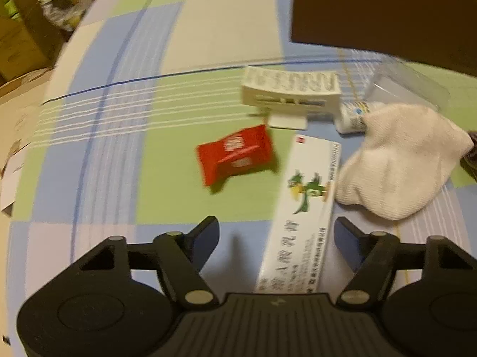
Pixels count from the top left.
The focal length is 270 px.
Before the grasp: does the red snack packet at <247, 148> fit within a 0.7 inches grip aperture? Return a boolean.
False
please estimate depth for the small white bottle at <349, 121>
Measure in inches. Just the number.
8.9
If you measured the red snack packet at <247, 148> with a tape, what would you get along its longest side? Measure in inches. Just the number.
2.4
From this vantage point, how far off is the red snack packet at <247, 148>? Measure in inches. Just the number.
8.0
What's the 3D distance the small white bottle at <349, 121> to the red snack packet at <247, 148>? Measure in inches. Just the number.
3.6
